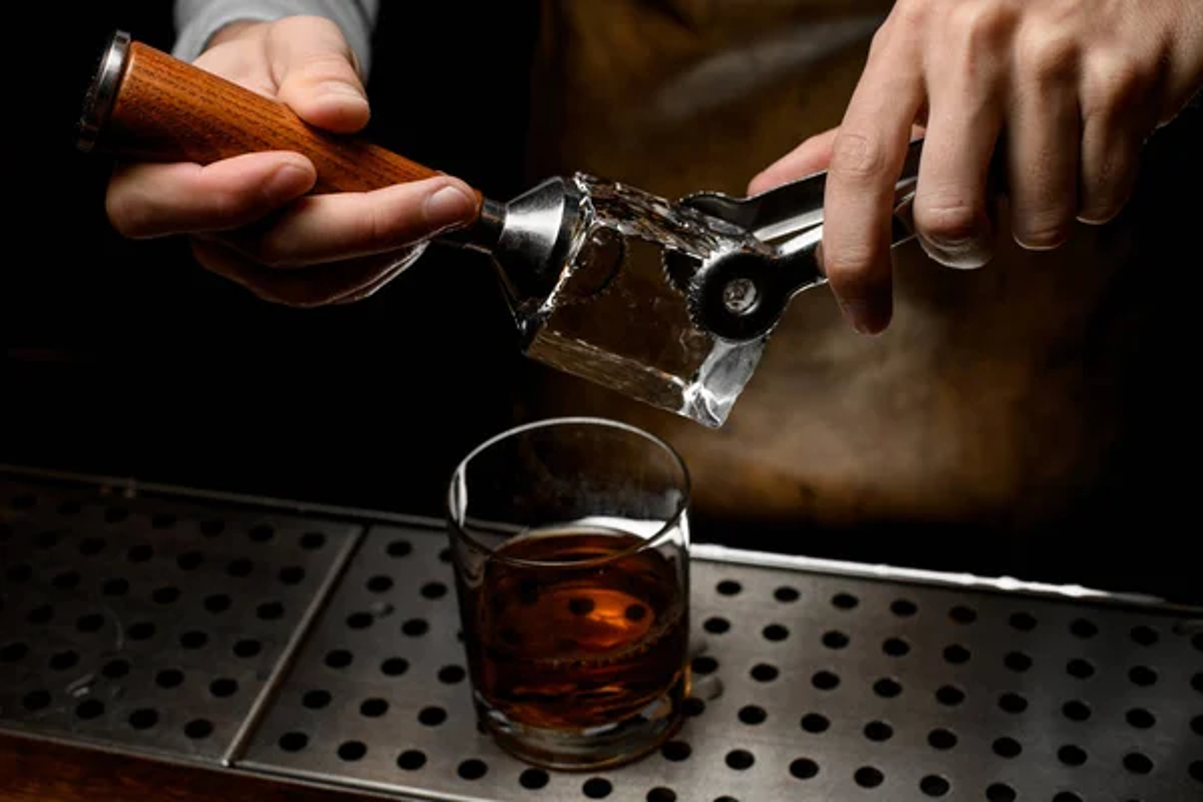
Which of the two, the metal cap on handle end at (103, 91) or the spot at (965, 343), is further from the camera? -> spot at (965, 343)
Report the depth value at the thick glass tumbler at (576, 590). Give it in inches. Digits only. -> 31.3
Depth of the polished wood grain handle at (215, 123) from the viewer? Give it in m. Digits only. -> 0.723
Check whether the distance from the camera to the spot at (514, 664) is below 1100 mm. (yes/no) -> Yes.
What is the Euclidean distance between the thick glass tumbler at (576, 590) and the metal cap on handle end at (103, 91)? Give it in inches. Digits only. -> 8.9
